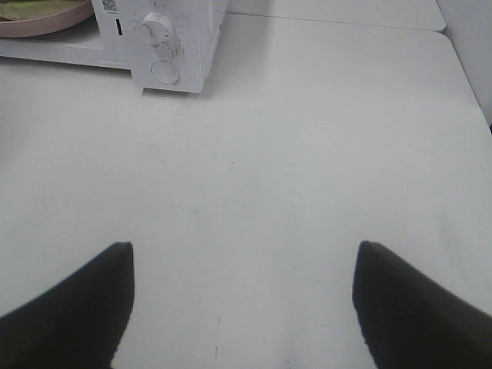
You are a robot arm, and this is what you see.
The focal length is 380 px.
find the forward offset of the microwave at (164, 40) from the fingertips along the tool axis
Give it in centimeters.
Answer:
about 36.7cm
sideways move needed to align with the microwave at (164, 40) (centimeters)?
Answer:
8.5cm left
